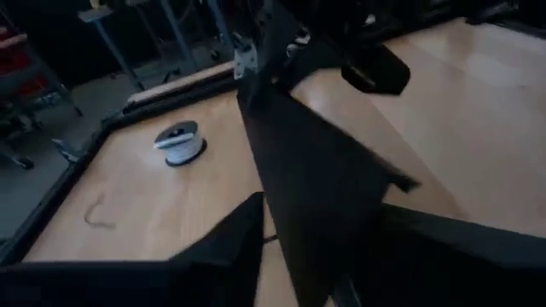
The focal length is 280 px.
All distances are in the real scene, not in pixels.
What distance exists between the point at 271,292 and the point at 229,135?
251 millimetres

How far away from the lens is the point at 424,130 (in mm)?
301

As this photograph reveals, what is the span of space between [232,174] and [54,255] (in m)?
0.228

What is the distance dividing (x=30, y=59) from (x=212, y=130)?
3.889 meters

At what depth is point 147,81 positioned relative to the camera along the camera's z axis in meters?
3.046

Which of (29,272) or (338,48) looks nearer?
(29,272)

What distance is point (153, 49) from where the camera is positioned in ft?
10.904

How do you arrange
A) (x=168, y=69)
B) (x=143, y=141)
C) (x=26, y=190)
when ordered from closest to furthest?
(x=143, y=141), (x=26, y=190), (x=168, y=69)

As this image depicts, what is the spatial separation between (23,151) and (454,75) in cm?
402.3

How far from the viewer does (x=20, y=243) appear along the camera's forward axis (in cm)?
33.8

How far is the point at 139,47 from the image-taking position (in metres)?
3.301

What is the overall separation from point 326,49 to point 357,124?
0.519 feet

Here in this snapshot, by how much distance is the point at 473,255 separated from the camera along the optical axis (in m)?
0.046

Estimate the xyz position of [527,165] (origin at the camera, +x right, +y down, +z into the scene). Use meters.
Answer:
(0.215, 0.008, 0.232)

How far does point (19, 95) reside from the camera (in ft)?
10.478

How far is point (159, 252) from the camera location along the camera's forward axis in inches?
10.86

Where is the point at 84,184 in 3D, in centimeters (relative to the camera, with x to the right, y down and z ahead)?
(-29.6, 4.5, 42.7)

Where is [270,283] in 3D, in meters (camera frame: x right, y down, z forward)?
(-0.004, 0.101, 0.218)

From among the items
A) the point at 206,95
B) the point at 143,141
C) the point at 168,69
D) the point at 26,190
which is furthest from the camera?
the point at 168,69

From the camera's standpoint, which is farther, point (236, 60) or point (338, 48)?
point (236, 60)

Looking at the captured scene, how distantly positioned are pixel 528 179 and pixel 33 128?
181.96 inches

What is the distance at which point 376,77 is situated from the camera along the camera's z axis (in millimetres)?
223

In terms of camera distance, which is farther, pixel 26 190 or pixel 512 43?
pixel 26 190
